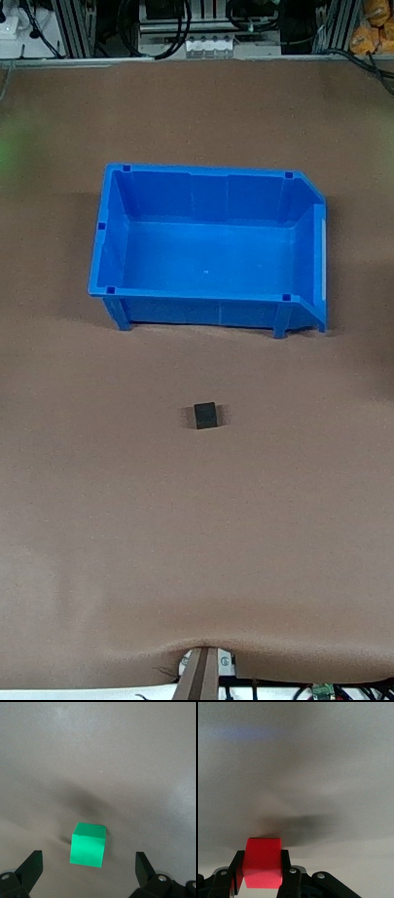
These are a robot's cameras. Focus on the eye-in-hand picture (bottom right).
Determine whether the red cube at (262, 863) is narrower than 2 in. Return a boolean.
true
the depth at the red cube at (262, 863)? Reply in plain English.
The red cube at (262, 863) sits 138 mm from the camera.
